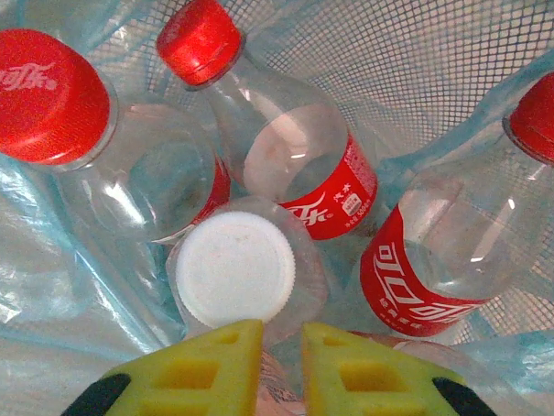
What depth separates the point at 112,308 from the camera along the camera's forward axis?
0.294 m

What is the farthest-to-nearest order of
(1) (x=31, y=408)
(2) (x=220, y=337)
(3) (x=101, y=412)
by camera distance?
(1) (x=31, y=408), (2) (x=220, y=337), (3) (x=101, y=412)

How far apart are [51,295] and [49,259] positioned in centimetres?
3.1

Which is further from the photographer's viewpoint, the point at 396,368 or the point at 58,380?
the point at 58,380

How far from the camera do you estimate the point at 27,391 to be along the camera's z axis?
0.971 ft

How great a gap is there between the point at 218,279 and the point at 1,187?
0.306m

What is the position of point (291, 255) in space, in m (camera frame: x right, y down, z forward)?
(0.004, 0.012, 0.092)

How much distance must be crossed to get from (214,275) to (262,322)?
0.66 inches

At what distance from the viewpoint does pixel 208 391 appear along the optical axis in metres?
0.059

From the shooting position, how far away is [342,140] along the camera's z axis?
0.164 metres

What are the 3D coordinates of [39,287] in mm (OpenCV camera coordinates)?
(-208, 69, 307)

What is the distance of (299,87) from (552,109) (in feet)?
0.292

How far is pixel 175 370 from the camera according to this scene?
69mm

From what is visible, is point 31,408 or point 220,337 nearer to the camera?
point 220,337

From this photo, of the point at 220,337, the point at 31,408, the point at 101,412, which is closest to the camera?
the point at 101,412

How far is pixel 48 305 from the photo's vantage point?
306 millimetres

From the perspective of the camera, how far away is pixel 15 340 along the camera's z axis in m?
0.301

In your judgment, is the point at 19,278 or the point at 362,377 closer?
the point at 362,377

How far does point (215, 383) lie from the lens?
61mm

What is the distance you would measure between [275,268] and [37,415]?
0.327 metres

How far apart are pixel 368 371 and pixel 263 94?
107 millimetres

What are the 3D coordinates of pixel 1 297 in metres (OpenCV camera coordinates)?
(-0.241, 0.078, 0.306)

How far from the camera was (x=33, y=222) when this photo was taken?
0.996 ft
